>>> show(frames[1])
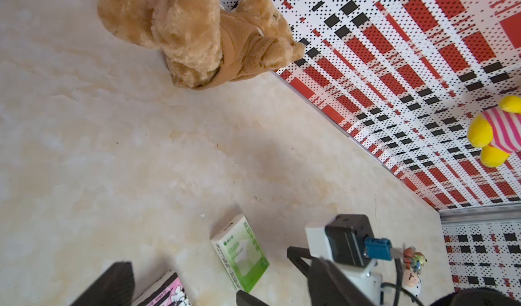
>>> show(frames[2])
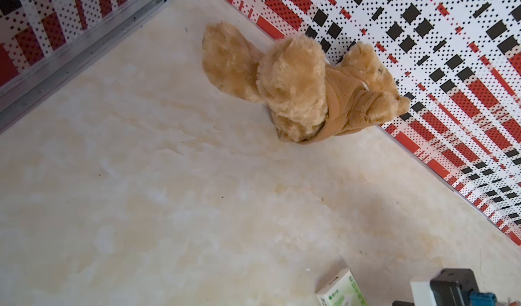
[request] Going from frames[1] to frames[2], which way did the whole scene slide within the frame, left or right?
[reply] Right
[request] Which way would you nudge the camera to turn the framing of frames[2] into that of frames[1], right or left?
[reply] Right
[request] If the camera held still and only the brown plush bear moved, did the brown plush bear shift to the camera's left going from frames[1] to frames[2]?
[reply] No
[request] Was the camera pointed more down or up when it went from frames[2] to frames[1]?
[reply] Down
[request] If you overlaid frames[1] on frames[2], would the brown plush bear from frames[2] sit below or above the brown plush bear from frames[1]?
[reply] Below
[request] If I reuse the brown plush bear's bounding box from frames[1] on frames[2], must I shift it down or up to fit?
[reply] Down
